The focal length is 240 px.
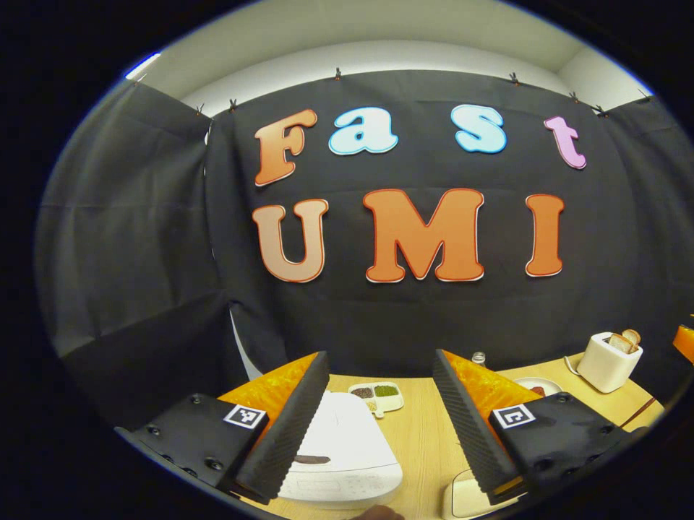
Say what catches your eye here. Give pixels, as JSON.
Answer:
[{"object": "closed white cooker", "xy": [341, 451]}]

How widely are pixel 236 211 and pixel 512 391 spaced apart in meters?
1.09

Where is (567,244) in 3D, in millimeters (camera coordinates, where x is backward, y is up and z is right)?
(-445, 57, 641)

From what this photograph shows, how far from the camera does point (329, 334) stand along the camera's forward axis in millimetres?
793

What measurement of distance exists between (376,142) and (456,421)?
0.78 metres

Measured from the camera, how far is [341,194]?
716 mm

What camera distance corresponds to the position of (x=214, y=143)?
927 mm

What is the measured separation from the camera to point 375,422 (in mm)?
330

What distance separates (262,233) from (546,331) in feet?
3.60

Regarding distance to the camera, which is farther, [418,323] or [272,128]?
[272,128]

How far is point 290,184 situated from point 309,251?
292 millimetres

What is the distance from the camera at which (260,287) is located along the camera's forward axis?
97.1 centimetres

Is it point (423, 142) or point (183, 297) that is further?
point (183, 297)

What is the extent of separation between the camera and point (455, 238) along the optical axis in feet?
1.93

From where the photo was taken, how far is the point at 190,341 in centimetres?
68.9

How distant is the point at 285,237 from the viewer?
827 millimetres

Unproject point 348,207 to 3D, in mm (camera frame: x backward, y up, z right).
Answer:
(-711, 187, 1)
